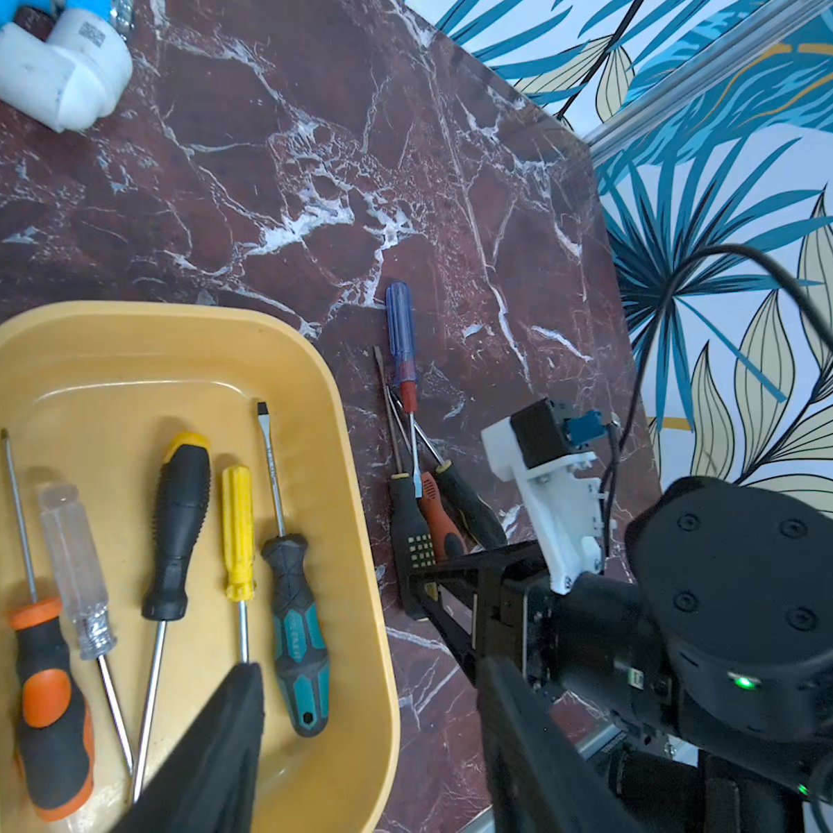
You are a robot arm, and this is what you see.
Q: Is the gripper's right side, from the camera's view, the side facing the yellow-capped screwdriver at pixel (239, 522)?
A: No.
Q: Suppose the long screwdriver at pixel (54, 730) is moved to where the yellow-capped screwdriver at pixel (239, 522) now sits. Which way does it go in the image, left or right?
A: Right.
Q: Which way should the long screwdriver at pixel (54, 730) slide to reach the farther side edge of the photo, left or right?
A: Right.
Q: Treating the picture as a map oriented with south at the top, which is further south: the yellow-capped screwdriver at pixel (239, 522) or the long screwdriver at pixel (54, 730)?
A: The yellow-capped screwdriver.
